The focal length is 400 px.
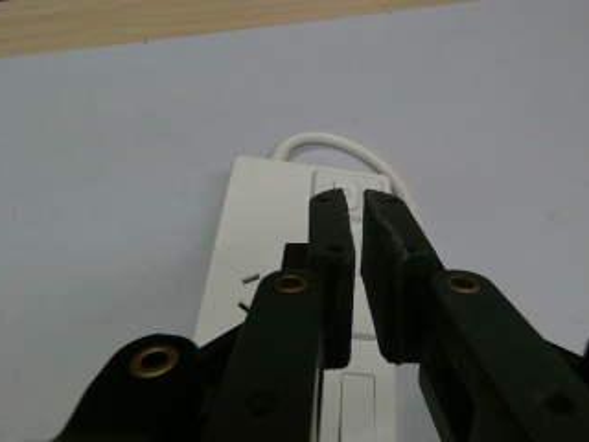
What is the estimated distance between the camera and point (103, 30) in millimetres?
296

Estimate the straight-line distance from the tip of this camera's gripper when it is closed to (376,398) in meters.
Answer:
0.083

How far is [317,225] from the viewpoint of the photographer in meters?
0.090

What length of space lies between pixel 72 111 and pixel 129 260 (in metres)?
0.113

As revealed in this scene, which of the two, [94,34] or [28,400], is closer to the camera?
[28,400]

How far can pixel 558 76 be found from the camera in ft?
1.031

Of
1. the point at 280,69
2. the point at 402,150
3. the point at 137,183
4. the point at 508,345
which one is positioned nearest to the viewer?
the point at 508,345

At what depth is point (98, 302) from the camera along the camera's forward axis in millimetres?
197

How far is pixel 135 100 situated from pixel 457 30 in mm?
267

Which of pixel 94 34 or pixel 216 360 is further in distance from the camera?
pixel 94 34

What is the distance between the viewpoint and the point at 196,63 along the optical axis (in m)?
0.285

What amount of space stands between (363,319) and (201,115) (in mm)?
167

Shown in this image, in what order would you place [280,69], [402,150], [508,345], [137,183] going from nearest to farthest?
[508,345] → [137,183] → [402,150] → [280,69]

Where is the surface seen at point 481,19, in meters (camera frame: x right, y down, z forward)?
(0.169, -0.182, 0.345)

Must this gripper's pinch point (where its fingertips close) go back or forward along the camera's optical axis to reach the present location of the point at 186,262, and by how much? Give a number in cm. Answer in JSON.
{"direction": "forward", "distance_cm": 9.9}

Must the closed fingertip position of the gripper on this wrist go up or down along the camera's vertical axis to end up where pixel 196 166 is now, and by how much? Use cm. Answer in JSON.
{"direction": "up", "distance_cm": 3.9}

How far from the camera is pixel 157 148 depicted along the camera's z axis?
24.6 cm

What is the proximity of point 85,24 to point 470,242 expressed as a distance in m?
0.306

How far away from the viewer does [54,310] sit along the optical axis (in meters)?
0.194

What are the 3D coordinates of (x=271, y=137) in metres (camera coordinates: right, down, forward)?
(-0.014, -0.053, 0.256)

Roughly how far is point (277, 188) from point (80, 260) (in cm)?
10.5

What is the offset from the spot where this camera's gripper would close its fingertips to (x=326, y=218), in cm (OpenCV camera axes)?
(-1.1, -0.7, -1.8)

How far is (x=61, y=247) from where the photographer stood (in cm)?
21.0

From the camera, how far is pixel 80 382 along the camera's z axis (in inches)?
7.06

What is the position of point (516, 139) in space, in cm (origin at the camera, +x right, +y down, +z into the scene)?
(15.9, -5.9, 27.3)

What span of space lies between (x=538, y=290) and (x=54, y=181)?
27.7cm
